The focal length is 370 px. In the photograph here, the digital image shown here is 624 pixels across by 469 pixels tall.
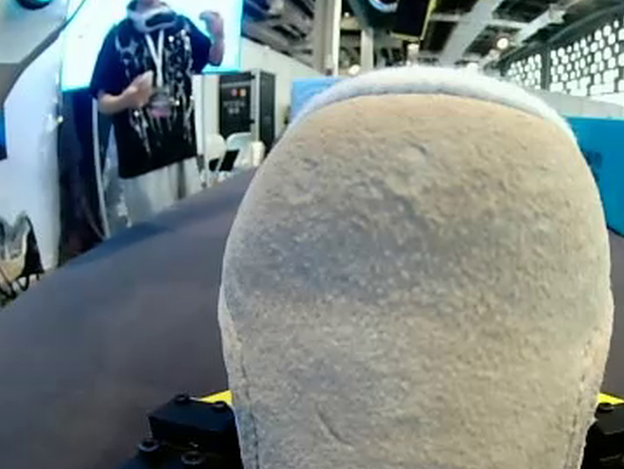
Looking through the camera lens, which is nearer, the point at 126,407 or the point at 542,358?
the point at 542,358

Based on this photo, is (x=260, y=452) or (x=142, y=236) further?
(x=142, y=236)

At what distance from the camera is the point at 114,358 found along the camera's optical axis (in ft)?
0.63

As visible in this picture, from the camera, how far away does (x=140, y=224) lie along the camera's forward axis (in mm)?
481

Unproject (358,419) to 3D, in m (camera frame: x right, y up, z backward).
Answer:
(0.006, -0.028, -0.051)

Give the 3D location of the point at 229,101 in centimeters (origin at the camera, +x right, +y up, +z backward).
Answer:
(-121.2, 177.3, -473.9)

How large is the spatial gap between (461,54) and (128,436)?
7804 mm

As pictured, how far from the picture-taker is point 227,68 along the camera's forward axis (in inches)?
72.40

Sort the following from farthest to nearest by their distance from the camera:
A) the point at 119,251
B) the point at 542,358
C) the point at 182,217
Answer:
the point at 182,217, the point at 119,251, the point at 542,358

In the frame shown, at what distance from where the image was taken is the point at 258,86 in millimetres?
5082

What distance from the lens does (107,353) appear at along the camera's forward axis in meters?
0.20

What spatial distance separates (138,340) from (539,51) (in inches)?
320.56

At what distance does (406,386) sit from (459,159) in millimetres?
34

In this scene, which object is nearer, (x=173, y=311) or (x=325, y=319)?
(x=325, y=319)

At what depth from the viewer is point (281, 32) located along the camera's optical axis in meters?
6.05

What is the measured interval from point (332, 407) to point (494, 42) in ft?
26.02

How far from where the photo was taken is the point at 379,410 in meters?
0.05

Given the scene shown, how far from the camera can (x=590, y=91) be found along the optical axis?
4.97 meters

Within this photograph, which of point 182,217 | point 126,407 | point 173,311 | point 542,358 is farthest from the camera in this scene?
point 182,217

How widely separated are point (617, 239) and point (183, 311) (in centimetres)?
43.5

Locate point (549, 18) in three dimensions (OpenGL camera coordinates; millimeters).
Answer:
(4267, 4384, -5126)

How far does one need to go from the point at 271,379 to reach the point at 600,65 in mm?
7541

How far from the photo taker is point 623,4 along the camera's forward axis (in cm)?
375.2
